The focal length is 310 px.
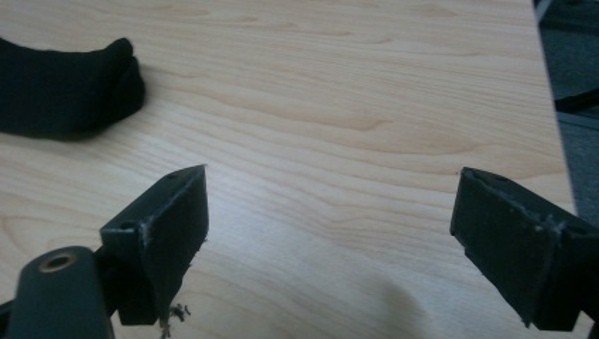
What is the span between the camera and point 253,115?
18.7 centimetres

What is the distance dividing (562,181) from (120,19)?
0.351 m

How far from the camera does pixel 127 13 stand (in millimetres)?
286

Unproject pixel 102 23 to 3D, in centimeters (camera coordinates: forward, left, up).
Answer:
(27.5, 17.7, 13.3)

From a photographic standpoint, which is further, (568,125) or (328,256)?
(568,125)

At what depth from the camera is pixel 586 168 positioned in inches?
33.98

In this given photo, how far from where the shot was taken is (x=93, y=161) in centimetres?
16.8

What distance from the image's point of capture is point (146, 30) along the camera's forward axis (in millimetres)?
263

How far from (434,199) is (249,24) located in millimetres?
212

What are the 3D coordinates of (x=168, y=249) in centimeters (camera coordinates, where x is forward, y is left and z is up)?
(7.2, 3.1, -1.9)

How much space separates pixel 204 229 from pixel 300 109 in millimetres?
114

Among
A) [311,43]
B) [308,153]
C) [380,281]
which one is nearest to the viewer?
[380,281]

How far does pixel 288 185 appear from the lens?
152 millimetres

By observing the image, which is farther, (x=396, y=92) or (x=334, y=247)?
(x=396, y=92)

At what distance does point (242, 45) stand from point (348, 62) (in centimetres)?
8.5

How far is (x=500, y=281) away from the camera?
0.250 ft

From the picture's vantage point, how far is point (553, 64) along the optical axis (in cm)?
115.1

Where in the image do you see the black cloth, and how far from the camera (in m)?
[64,88], 0.198 m
